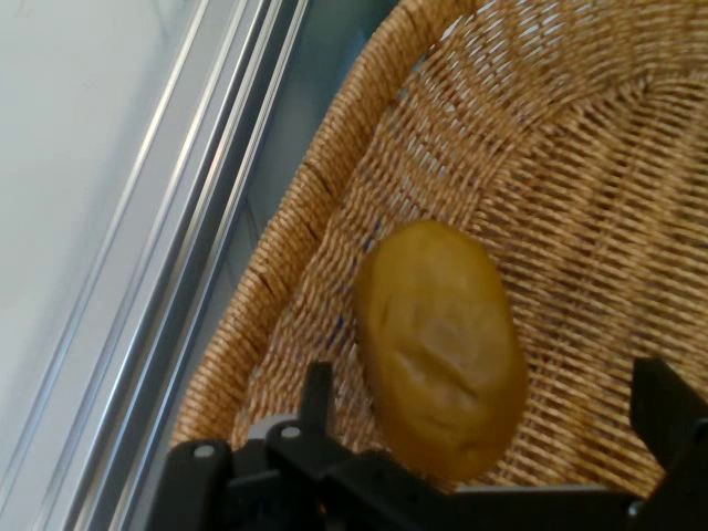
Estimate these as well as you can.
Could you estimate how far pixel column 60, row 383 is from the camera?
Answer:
Roughly 37 centimeters from the viewpoint.
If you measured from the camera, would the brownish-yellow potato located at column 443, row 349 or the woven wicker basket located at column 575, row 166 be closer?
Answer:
Going with the brownish-yellow potato.
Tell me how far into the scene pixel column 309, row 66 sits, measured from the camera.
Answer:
Depth: 53 centimeters.
